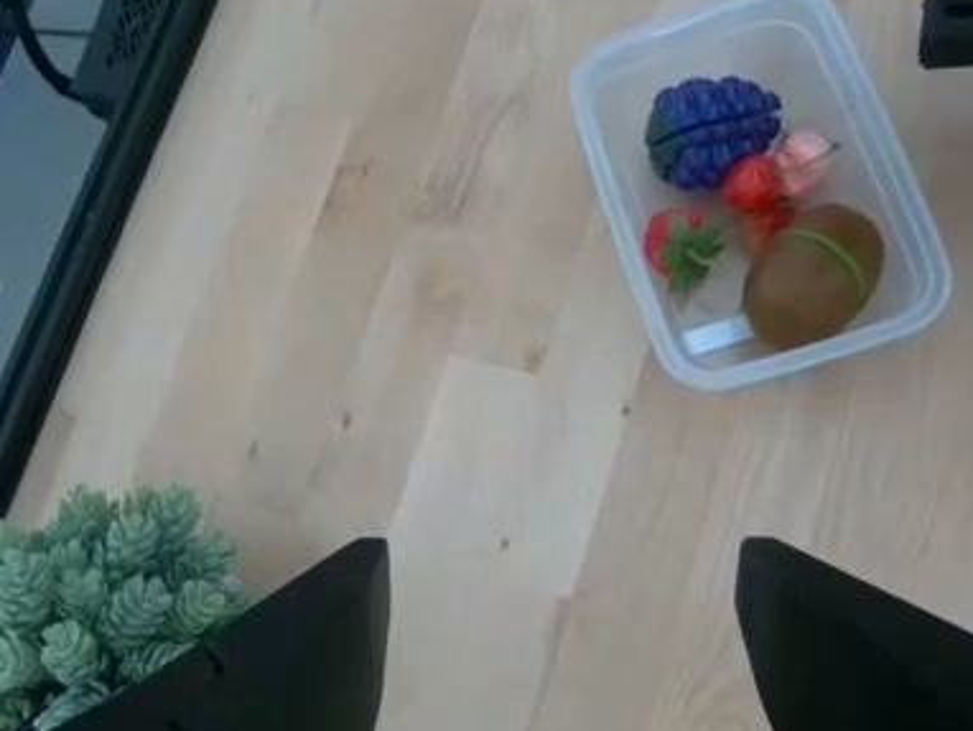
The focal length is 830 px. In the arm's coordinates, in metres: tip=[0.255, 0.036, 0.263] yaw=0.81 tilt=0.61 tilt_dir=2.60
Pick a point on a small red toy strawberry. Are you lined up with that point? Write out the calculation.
Small red toy strawberry: pixel (678, 240)
Where the gripper would land if lowered vertically: (612, 628)
Offset right in the image ≈ 0.037 m
Offset up in the image ≈ 0.169 m
Image right, in the arm's axes = (cos(yaw), sin(yaw)) = (cos(0.81), sin(0.81)) = (0.689, 0.724)
Image up, in the arm's axes = (-sin(yaw), cos(yaw)) = (-0.724, 0.689)
Move = offset right * image right + offset up * image up = 0.037 * (0.689, 0.724) + 0.169 * (-0.724, 0.689) = (-0.097, 0.143) m
Goal = tip + move = (0.255, 0.036) + (-0.097, 0.143) = (0.158, 0.179) m
Distance to move = sqrt((-0.097)^2 + 0.143^2) = 0.173 m
Lined up (within 0.02 m)? 0.173 >= 0.02, so no
